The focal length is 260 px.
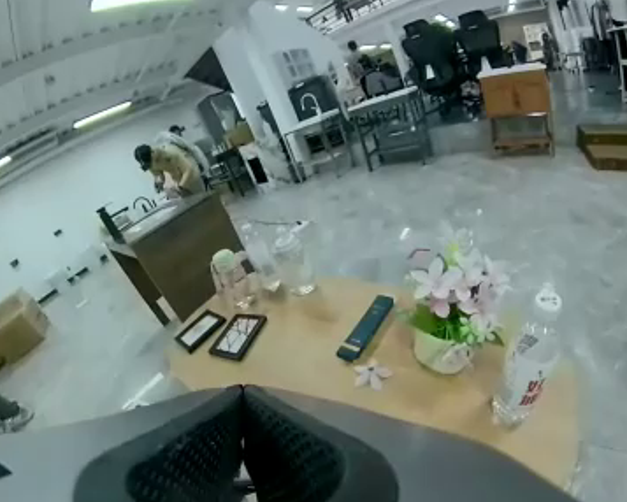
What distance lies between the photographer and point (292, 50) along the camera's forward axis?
4080 mm

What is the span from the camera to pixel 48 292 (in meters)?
3.373

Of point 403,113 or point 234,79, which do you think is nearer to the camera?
point 403,113

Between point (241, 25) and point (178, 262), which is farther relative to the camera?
point (241, 25)

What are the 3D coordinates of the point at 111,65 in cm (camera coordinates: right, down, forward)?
(-274.2, -278.0, 265.8)

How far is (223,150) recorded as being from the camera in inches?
167.24

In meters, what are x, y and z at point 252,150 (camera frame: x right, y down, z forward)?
(-0.868, -1.514, 3.732)

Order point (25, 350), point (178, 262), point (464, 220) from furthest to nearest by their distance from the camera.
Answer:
point (25, 350) > point (464, 220) > point (178, 262)

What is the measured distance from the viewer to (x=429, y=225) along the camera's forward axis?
5.729 feet

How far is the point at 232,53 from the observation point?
346.9 cm

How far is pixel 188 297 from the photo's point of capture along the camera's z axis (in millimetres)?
1058

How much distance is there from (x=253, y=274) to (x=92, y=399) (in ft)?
5.131

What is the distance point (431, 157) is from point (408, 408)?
302.9 centimetres

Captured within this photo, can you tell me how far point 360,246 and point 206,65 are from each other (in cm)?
457.6

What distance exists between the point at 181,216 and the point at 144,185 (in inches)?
173.74

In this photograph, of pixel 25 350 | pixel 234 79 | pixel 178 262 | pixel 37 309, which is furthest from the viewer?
pixel 234 79

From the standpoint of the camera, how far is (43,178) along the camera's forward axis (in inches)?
122.60

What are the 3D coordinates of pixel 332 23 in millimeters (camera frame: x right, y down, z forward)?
(598, -4402, 4374)

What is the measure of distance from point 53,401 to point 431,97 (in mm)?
5001

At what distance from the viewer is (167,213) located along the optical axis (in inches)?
43.05

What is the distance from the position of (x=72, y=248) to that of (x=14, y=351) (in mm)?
2513

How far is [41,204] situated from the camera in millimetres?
3157

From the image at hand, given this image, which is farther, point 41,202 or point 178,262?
point 41,202
